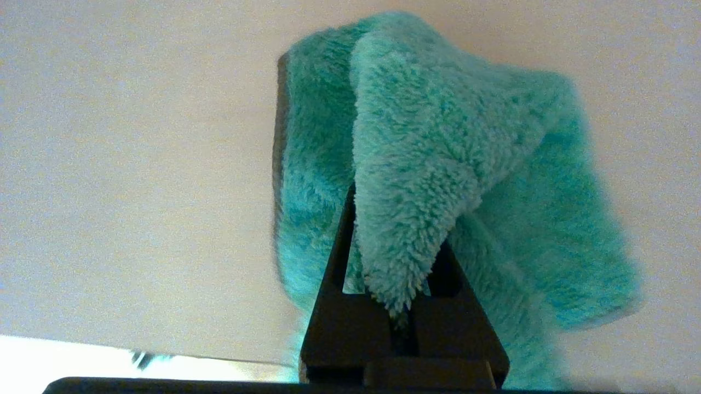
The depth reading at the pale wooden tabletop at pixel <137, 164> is 19.4 centimetres.
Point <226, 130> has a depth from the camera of 18.7 centimetres.
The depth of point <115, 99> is 20.3 centimetres.
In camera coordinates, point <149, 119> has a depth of 19.7 centimetres.
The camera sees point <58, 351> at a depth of 19.2 centimetres.
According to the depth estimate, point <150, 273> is 18.5 centimetres from the camera.
